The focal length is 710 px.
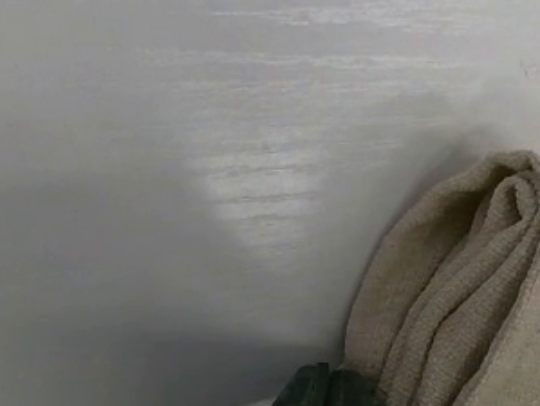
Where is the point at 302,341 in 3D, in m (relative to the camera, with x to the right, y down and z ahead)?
(0.006, 0.028, 0.140)

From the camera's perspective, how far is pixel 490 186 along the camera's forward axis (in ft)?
0.432

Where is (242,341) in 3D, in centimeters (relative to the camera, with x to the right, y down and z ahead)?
(-0.5, 2.7, 13.5)

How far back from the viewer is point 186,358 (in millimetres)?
132

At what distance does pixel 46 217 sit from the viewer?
0.115 meters

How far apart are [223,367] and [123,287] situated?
1.04 inches

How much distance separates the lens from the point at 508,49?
132 mm

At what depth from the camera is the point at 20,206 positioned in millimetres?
113

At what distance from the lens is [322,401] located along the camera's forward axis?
116mm

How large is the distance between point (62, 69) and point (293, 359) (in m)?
0.069

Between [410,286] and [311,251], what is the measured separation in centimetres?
2.1

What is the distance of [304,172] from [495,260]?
38 millimetres

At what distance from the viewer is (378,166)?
0.430ft

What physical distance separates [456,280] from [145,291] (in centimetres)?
5.6

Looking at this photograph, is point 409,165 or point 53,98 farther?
point 409,165

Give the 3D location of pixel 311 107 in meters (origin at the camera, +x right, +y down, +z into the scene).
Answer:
(0.007, -0.016, 0.123)

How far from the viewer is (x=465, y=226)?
0.135m

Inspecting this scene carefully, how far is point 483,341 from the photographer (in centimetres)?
12.4

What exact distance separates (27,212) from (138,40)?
3.1 centimetres

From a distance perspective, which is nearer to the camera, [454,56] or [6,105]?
[6,105]
